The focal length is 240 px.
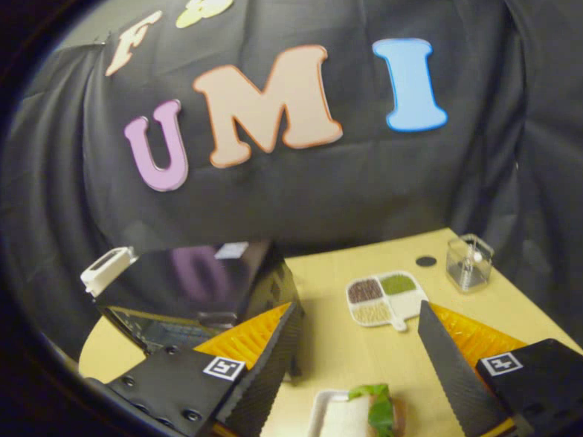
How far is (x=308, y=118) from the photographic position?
0.567m

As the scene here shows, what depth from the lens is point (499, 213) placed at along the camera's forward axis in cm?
58.1

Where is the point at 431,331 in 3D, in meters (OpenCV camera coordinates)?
(0.069, 0.071, 0.100)

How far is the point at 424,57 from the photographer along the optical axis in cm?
42.2

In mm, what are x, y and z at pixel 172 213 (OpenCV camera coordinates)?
(-422, -15, 785)

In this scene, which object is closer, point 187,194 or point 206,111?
point 206,111

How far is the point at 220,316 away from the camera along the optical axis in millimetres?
251

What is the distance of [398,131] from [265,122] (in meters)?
0.344

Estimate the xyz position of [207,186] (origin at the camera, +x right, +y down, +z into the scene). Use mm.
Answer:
(-262, -106, 708)

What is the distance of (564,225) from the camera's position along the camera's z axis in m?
0.350

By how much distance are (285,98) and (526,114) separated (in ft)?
2.354

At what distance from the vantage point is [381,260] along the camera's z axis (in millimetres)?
568

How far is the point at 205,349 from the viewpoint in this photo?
9.3 cm

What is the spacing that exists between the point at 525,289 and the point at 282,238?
875 mm

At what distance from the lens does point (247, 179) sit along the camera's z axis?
2.213 feet

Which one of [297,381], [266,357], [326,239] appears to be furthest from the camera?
[326,239]

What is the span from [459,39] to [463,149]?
39.2 centimetres

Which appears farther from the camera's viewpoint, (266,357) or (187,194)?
(187,194)

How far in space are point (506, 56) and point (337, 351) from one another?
977 millimetres

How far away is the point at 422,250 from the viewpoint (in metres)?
0.549

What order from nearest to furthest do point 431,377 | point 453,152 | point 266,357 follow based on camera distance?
point 266,357 → point 431,377 → point 453,152

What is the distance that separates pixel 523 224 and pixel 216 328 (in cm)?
88.6

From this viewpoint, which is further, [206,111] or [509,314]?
[206,111]
